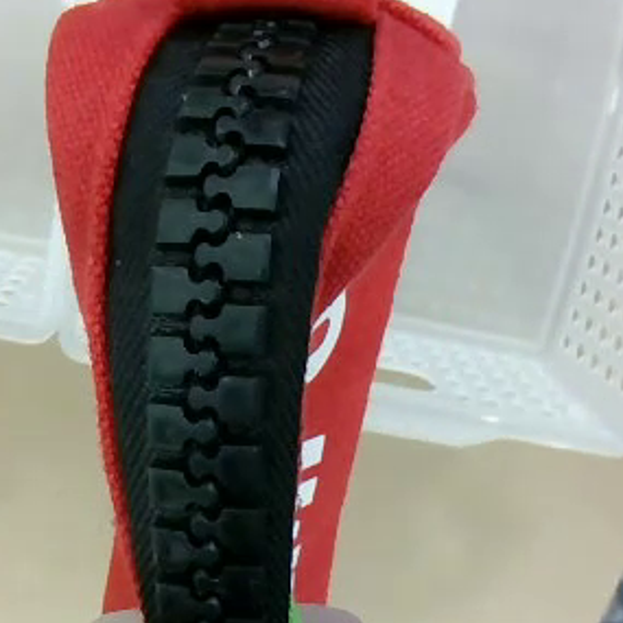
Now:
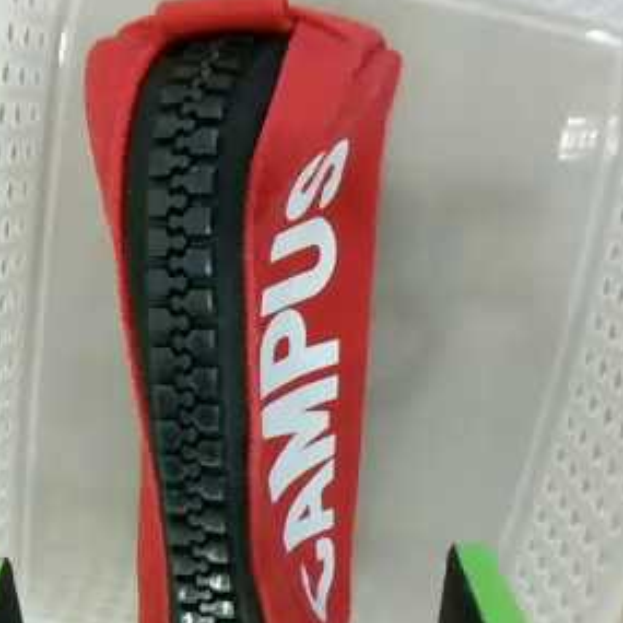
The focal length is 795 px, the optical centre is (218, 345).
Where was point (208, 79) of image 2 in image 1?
moved
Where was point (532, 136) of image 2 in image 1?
out of view
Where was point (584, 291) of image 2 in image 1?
out of view
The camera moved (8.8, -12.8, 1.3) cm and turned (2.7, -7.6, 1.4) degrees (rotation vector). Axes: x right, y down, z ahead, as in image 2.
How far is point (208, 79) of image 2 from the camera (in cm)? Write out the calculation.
Match in image 1: it moved, so can't triangulate
Depth by eye ≈ 15.8 cm
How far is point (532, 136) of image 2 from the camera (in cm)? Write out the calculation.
Match in image 1: out of view, so can't triangulate
Depth by eye ≈ 23.8 cm
